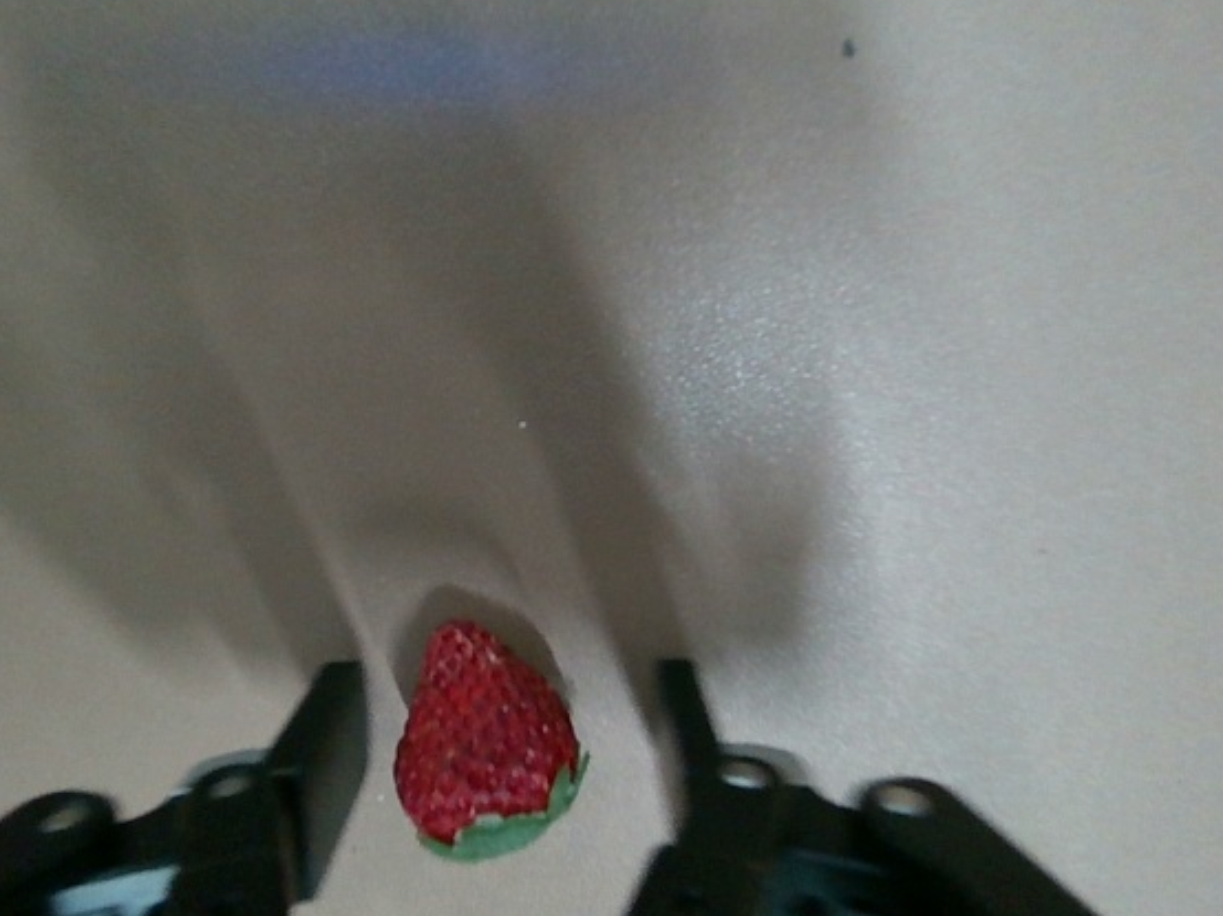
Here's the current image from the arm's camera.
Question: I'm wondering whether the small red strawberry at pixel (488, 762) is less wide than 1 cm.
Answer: No

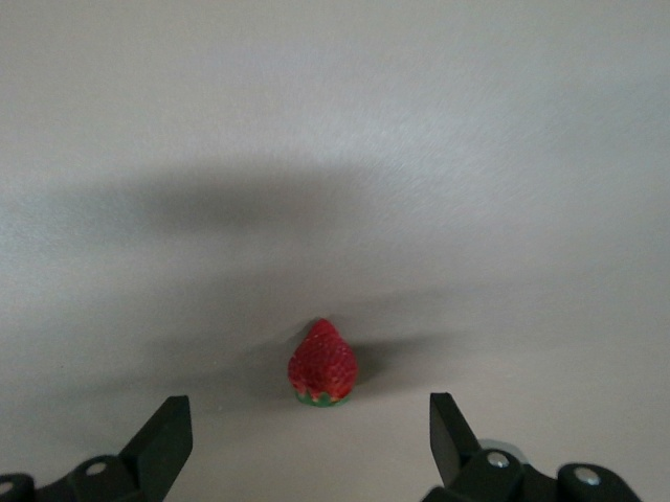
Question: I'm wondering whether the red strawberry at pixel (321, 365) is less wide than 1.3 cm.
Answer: No

